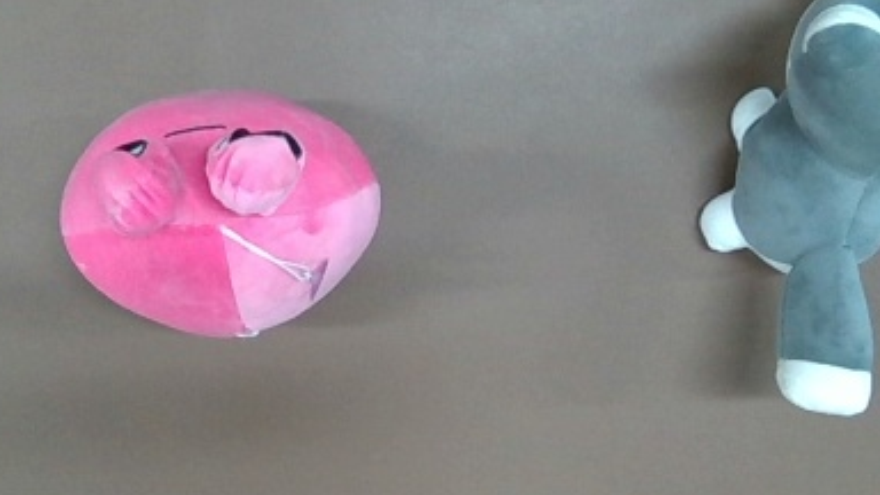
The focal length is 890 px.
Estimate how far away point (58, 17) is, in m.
0.60
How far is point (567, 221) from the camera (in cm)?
61.3
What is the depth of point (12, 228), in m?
0.62
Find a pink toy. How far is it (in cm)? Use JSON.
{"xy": [218, 207], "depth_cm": 46.7}
